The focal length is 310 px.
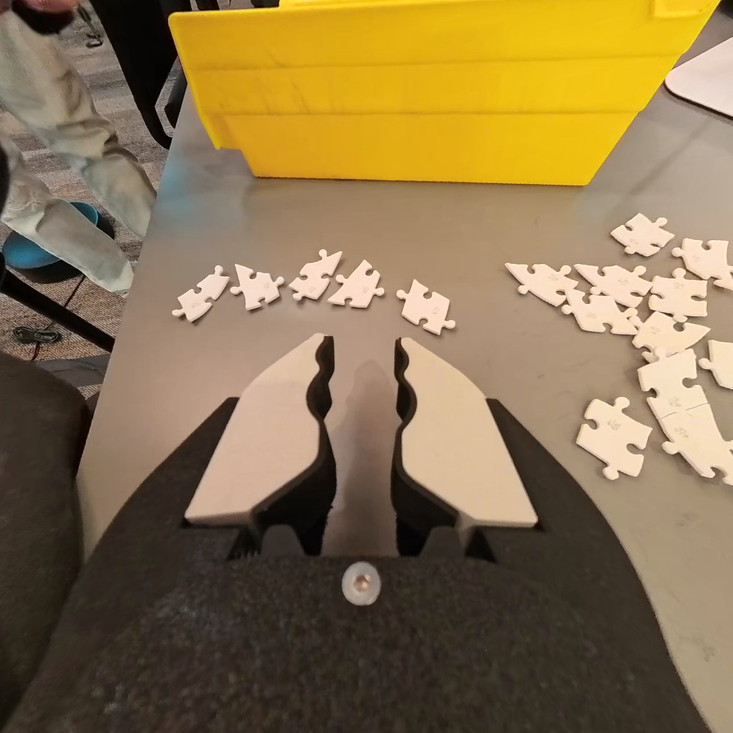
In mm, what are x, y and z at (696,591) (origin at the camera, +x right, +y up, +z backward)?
(132, -90, -126)

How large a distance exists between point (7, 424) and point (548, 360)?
0.939ft

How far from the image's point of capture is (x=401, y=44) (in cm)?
17.1

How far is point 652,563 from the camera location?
5.17 inches

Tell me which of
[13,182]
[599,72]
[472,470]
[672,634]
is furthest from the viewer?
[13,182]

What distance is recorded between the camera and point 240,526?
0.200 feet

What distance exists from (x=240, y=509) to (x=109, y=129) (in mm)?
1051

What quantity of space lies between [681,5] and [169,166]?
369 millimetres

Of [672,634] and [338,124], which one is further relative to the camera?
[338,124]

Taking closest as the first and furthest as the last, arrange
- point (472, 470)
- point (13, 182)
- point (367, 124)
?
point (472, 470) < point (367, 124) < point (13, 182)

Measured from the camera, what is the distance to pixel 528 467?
73 mm

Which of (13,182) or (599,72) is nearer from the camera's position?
(599,72)

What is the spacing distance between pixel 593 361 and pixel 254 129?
0.899 feet

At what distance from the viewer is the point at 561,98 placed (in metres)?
0.182

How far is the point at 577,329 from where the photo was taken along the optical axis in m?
0.182

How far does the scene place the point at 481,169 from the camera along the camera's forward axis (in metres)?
0.232

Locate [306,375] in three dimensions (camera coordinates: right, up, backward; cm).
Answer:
(-1.9, -0.3, -10.1)

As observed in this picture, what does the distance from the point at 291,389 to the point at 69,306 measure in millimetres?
1516

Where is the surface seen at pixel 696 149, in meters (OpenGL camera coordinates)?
(0.250, 0.164, -0.238)

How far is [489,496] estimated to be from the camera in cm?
6.7

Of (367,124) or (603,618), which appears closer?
(603,618)

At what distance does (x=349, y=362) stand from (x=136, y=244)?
1.488m

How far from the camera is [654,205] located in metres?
0.218
